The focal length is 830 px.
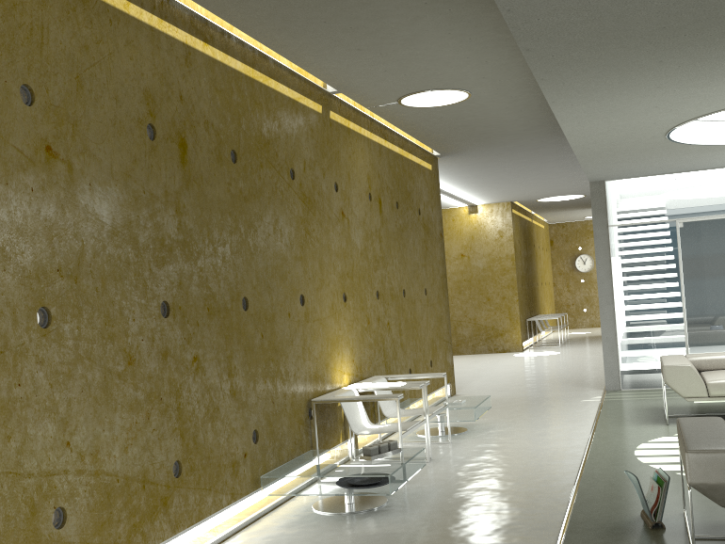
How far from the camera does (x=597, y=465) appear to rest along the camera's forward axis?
20.9 ft

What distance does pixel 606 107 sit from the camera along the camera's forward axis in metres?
6.21

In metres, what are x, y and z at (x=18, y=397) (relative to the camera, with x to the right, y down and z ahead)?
(-1.46, 0.53, 3.56)

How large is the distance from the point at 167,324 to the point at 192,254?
52 centimetres

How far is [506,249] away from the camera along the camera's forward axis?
18225 millimetres

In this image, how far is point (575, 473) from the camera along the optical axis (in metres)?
6.16

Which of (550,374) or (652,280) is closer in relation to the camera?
(652,280)

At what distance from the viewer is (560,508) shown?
5.23 metres

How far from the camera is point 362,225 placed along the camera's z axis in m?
8.23

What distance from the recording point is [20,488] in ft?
11.5

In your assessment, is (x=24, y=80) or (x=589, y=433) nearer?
(x=24, y=80)

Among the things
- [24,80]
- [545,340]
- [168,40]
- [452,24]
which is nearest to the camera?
[24,80]

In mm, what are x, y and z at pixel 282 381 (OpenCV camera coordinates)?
(-584, 806, 6123)

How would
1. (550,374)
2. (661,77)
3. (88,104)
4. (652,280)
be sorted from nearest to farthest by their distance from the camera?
1. (88,104)
2. (661,77)
3. (652,280)
4. (550,374)

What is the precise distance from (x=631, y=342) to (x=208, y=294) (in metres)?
7.00

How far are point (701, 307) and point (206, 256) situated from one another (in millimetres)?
7283

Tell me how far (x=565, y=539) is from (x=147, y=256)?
2.79 m

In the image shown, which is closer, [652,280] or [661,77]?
[661,77]

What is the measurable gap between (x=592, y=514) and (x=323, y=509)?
1.79 metres

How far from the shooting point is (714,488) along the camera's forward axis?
13.0 feet

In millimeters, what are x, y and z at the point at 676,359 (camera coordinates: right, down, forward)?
(3150, 874, 8302)

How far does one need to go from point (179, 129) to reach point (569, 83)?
2468mm

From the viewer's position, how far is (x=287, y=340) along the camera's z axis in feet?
20.6
